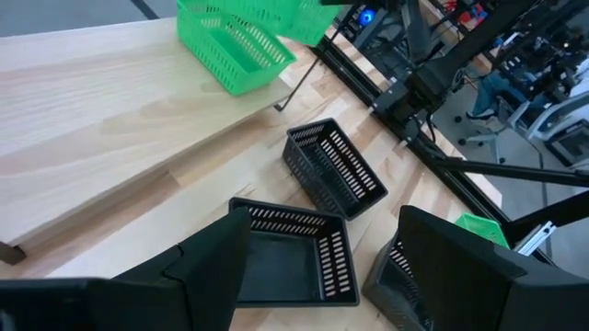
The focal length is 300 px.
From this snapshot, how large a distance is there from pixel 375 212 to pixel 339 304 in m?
0.219

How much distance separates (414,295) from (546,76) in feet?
6.209

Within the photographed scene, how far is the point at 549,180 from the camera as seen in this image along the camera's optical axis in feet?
1.913

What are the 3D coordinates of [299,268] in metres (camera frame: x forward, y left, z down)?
(0.385, -0.003, 0.128)

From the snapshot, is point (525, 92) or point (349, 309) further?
point (525, 92)

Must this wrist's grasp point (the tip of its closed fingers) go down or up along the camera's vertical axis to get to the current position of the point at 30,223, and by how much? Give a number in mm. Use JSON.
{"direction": "down", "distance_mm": 25}

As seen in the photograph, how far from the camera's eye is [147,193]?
337 mm

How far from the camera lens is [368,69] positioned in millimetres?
803

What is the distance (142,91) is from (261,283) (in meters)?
0.268

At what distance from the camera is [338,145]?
1.665 ft

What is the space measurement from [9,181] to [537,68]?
2401mm

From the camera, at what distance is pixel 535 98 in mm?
1696

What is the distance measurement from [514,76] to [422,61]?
195.5 cm

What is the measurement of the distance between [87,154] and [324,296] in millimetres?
307

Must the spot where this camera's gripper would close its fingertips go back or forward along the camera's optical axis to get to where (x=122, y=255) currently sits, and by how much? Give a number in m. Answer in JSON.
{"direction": "forward", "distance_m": 0.183}

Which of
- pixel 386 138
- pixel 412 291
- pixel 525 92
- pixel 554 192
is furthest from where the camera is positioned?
pixel 554 192

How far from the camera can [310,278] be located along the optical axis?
0.384 metres

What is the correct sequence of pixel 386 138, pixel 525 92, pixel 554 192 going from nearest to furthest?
pixel 386 138
pixel 525 92
pixel 554 192

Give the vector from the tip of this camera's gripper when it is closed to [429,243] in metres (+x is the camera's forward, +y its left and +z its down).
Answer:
(-0.025, -0.028, 0.002)

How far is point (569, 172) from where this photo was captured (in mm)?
565

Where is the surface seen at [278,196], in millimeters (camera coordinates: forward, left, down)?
(430, 27, 40)

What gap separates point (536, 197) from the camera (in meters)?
2.982

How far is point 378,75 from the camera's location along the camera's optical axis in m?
0.815

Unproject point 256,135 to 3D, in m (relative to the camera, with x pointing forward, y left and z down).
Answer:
(0.470, 0.064, -0.052)

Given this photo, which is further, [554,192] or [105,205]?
[554,192]

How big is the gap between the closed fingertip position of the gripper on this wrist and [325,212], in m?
0.281

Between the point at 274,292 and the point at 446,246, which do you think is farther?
the point at 274,292
